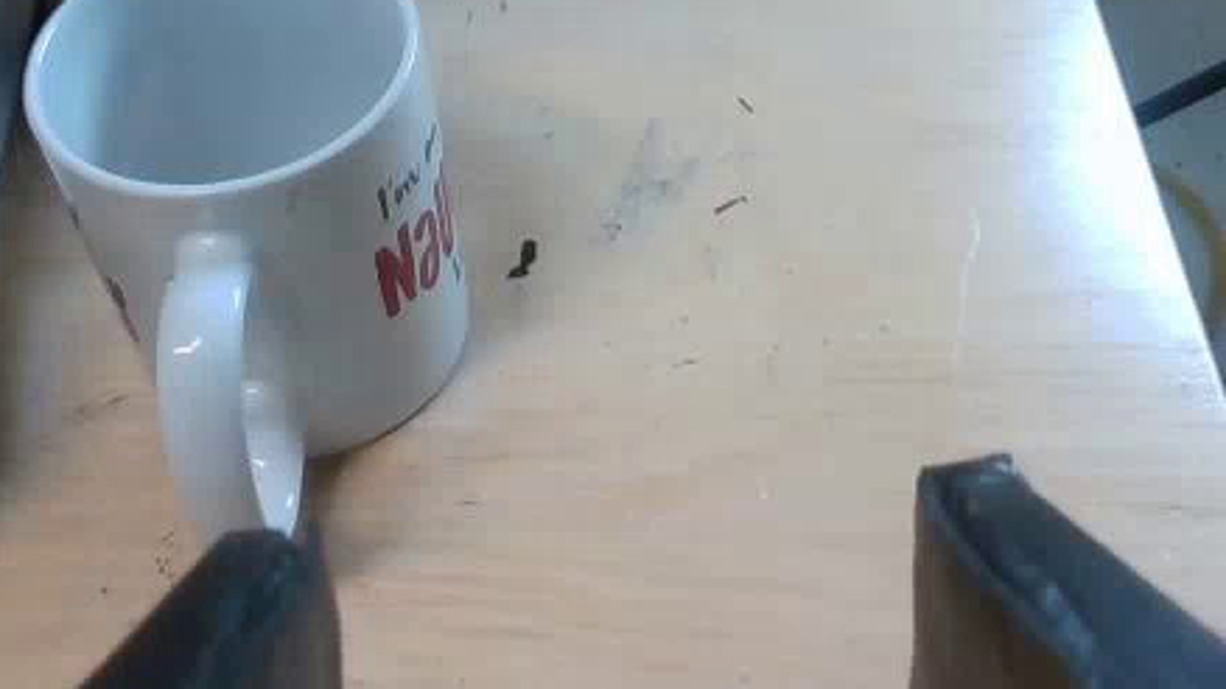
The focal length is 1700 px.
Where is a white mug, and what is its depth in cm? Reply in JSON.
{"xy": [228, 93], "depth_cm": 40.5}
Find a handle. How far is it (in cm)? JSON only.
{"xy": [233, 443], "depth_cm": 32.2}
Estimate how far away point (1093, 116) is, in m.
0.455
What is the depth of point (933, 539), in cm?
11.3
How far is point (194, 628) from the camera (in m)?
0.103
